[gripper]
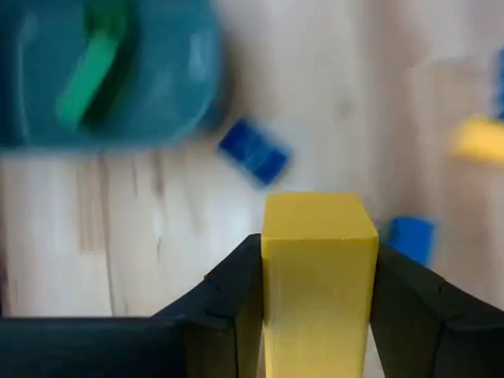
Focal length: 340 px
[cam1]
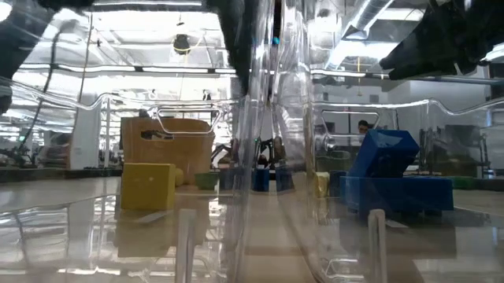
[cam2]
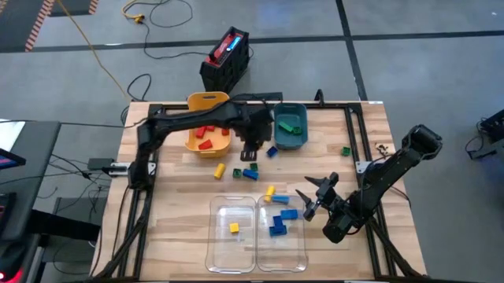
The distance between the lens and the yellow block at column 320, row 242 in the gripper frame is 9 centimetres.
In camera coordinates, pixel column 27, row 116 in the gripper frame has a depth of 30 centimetres.
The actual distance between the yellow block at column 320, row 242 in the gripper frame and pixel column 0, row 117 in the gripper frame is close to 30 centimetres.
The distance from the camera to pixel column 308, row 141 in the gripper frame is 27 centimetres.
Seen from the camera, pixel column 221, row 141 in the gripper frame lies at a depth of 26 centimetres.
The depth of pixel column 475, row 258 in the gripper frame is 25 centimetres.
